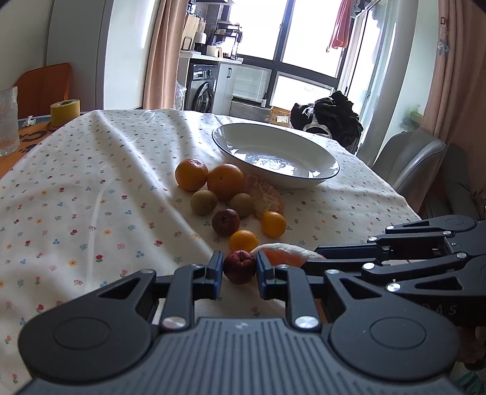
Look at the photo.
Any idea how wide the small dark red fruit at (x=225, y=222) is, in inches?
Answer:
1.0 in.
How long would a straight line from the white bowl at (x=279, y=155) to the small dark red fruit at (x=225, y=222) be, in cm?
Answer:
23.3 cm.
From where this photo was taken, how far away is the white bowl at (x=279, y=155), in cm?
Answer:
40.0 cm.
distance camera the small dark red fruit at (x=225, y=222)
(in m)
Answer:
0.210 m.
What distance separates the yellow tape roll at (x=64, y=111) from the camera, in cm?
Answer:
37.4 cm.
